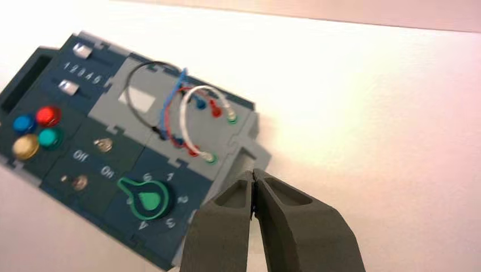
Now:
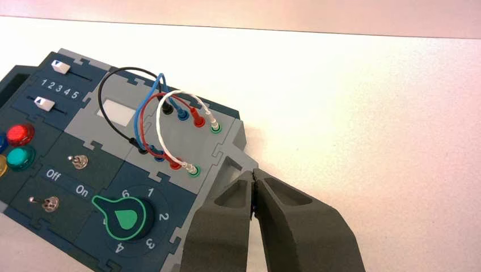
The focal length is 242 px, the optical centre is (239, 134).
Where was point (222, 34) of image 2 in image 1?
[238, 19]
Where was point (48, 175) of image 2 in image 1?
[76, 156]
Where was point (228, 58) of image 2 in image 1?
[243, 44]
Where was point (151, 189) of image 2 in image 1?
[170, 174]
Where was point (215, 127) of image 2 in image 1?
[232, 118]
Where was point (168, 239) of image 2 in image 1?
[186, 220]
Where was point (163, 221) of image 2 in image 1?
[181, 204]
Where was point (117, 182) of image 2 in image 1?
[139, 165]
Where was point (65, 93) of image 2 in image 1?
[87, 78]
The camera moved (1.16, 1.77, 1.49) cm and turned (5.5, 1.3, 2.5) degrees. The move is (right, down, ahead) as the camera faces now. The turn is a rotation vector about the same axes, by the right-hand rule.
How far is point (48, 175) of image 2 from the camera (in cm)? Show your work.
Same point in image 1: (76, 156)
Lens distortion: small
Without the rotation = (76, 156) rotated by (-5.5, -1.3, -2.5) degrees = (67, 188)
Parallax in x = 67 - 48 = 19 px
Pixels from centre = 67 - 239 = -172 px
Depth = (focal length * move right - pixels from centre * move ahead) / parallax = (242 * 1.16 - (-172) * 1.49) / 19 = (280.72 - (-256.28)) / 19 = 537 / 19 = 28.3 cm
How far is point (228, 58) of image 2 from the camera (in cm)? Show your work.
Same point in image 1: (243, 44)
Lens distortion: small
Without the rotation = (243, 44) rotated by (-5.5, -1.3, -2.5) degrees = (234, 70)
Parallax in y = 70 - 58 = 12 px
Pixels from centre = 70 - 134 = -64 px
Depth = (focal length * move down - pixels from centre * move ahead) / parallax = (242 * 1.77 - (-64) * 1.49) / 12 = (428.34 - (-95.36)) / 12 = 523.7 / 12 = 43.6 cm
